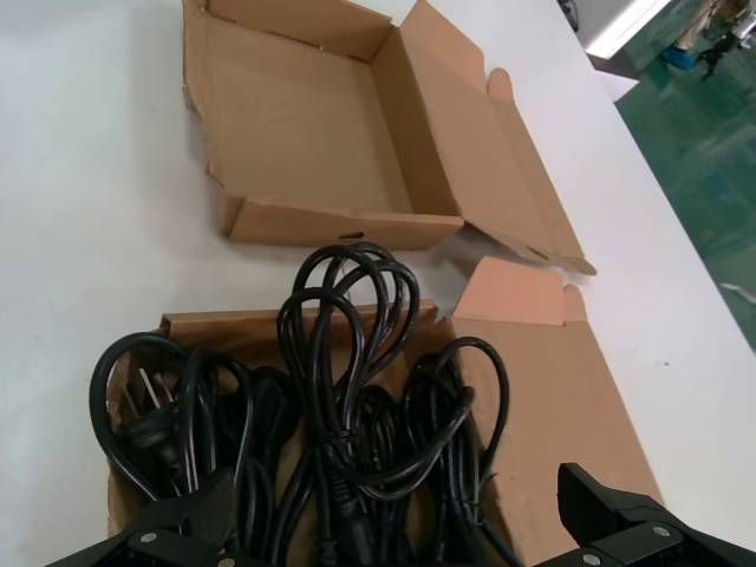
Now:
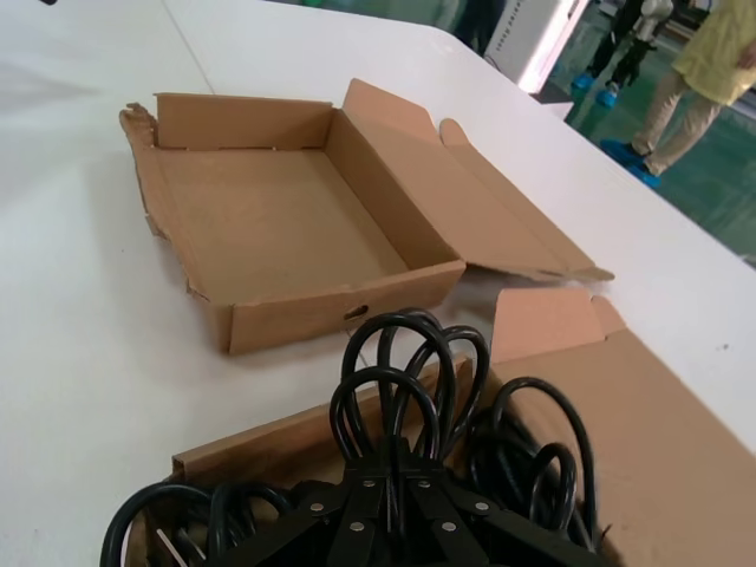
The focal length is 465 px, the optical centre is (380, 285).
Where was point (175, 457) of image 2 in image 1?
[165, 316]
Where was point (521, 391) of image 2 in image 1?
[469, 348]
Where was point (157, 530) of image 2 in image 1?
[140, 369]
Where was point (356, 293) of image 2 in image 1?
[354, 219]
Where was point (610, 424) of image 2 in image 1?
[534, 397]
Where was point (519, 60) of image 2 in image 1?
[603, 17]
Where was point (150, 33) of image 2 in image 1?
out of view
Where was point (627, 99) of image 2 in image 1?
[696, 95]
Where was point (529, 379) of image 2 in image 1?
[479, 341]
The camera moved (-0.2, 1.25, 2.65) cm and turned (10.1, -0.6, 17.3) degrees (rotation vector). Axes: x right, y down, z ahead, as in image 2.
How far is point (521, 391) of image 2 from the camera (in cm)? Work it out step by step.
In image 1: (469, 348)
Lens distortion: small
Without the rotation = (469, 348) rotated by (-10.1, 0.6, -17.3) degrees = (505, 402)
Disparity in x = 505 - 521 = -16 px
Pixels from centre = 505 - 380 = 125 px
Depth = (focal length * move right - pixels from centre * move ahead) / disparity = (465 * (-0.2) - 125 * 2.65) / (-16) = (-93 - 331.25) / (-16) = -424.25 / (-16) = 26.5 cm
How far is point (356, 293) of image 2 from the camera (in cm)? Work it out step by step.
In image 1: (354, 219)
Lens distortion: small
Without the rotation = (354, 219) rotated by (-10.1, 0.6, -17.3) degrees = (353, 310)
Disparity in y = 310 - 293 = 17 px
Pixels from centre = 310 - 285 = 25 px
Depth = (focal length * move down - pixels from centre * move ahead) / disparity = (465 * 1.25 - 25 * 2.65) / 17 = (581.25 - 66.25) / 17 = 515 / 17 = 30.3 cm
